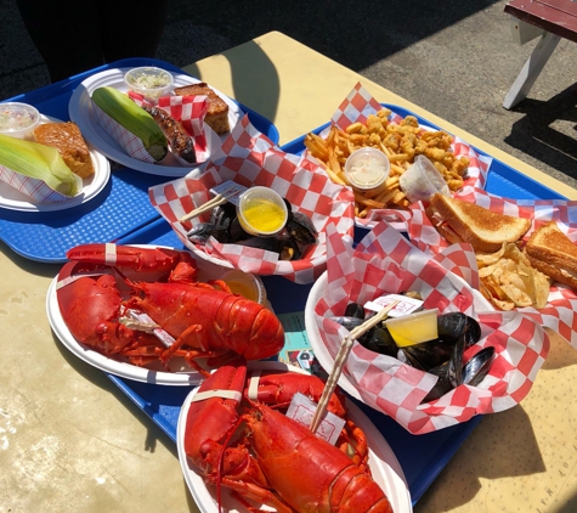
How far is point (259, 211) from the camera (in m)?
0.647
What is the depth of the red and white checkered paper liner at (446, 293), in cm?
51.8
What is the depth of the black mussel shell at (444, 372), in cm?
50.7
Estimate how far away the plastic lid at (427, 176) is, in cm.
75.2
